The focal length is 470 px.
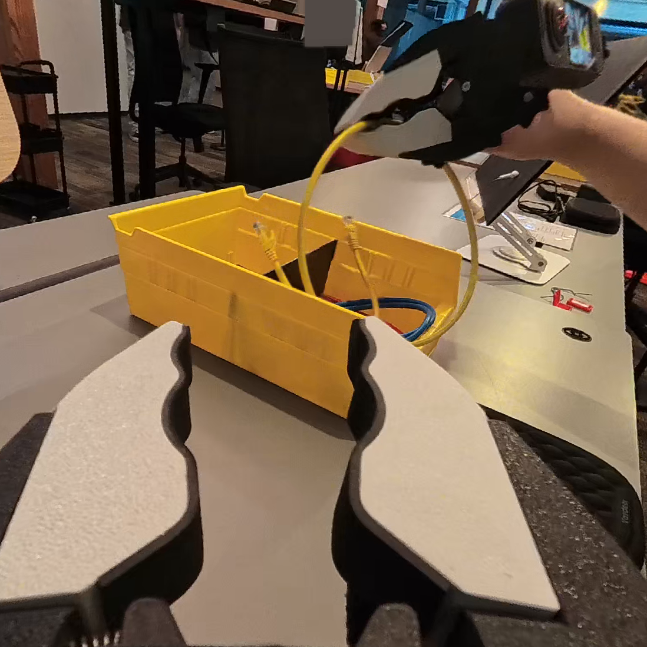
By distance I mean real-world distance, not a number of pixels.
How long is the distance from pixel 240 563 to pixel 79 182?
3526 mm

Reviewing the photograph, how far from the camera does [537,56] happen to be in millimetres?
277

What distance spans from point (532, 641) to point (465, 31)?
0.391 meters

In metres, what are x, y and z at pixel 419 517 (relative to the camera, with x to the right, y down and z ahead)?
(0.014, 0.030, 0.072)

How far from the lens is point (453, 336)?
0.572 meters

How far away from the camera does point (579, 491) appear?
0.351 m

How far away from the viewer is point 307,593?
0.255 metres

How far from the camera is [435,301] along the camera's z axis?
52.6 cm

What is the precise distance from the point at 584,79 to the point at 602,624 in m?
0.360

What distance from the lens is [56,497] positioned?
2.69 inches

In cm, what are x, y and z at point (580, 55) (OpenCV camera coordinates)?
(14.8, -15.5, 31.0)

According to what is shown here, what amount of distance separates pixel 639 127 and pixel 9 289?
0.578 m

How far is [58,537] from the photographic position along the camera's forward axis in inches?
2.46

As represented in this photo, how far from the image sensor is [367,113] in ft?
1.282

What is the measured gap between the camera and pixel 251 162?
59.48 inches

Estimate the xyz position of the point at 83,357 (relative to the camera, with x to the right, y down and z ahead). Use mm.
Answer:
(-215, 33, 400)
